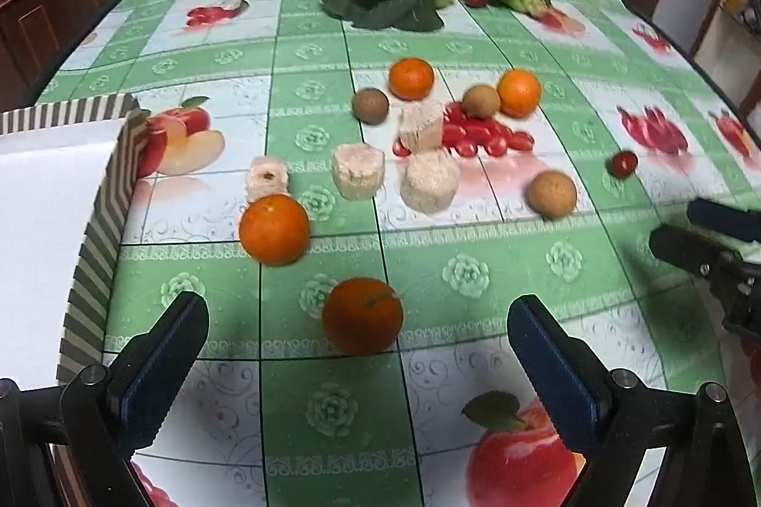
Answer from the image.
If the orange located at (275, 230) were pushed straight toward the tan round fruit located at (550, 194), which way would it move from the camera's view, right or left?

right

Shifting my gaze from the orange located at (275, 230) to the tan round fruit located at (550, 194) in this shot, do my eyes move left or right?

right

